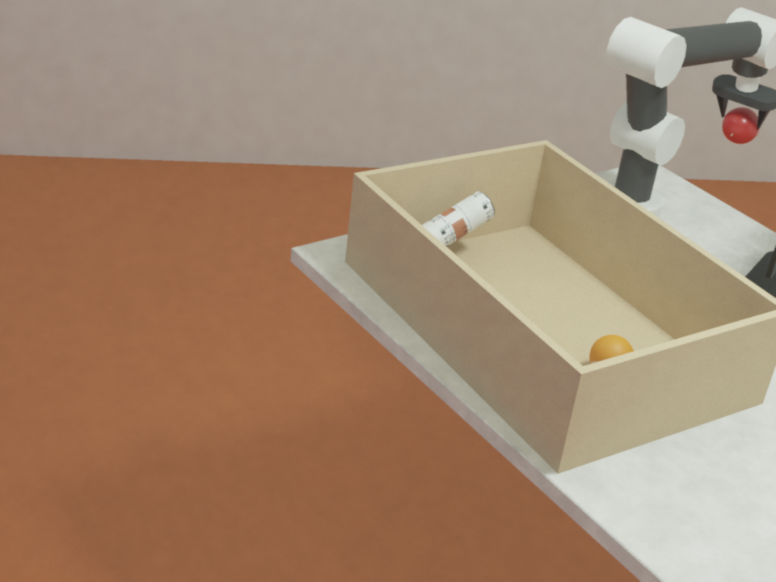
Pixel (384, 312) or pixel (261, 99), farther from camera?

pixel (261, 99)

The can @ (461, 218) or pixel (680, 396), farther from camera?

can @ (461, 218)

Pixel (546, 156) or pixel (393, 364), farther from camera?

pixel (393, 364)

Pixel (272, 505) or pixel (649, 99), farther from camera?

pixel (272, 505)

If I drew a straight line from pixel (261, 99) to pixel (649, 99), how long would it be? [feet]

7.6

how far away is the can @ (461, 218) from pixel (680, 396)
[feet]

1.7

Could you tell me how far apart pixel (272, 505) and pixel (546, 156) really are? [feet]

3.9

